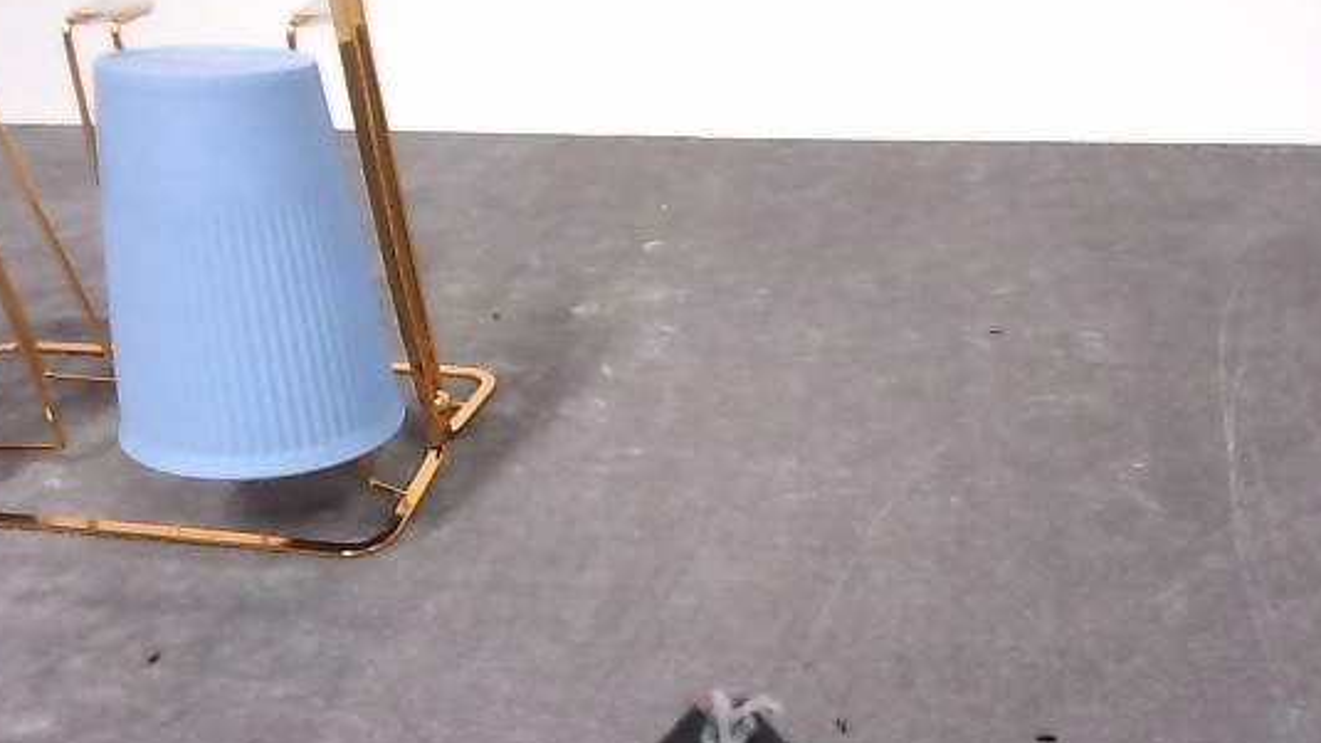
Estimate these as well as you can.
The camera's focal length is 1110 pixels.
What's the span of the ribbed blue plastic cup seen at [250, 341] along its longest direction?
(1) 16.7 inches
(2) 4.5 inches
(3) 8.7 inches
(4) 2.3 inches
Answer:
(2) 4.5 inches
